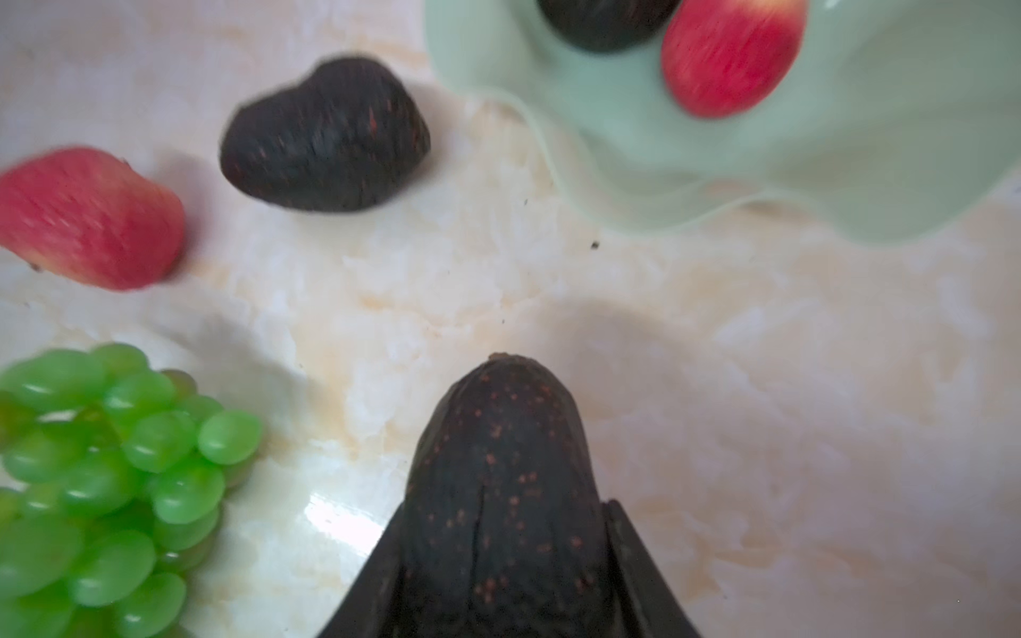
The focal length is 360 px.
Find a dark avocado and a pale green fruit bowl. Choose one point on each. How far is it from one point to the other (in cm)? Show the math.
Dark avocado: pixel (324, 147), depth: about 13.7 cm
Pale green fruit bowl: pixel (930, 142), depth: about 11.0 cm
Gap in the image plane: about 20.1 cm
Depth gap = 13.7 - 11.0 = 2.7 cm
Straight-line distance = sqrt(gap in the image plane^2 + depth gap^2) = sqrt(20.1^2 + 2.7^2) = 20.3 cm
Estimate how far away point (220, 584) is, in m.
0.148
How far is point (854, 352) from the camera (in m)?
0.146
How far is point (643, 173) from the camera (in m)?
0.163
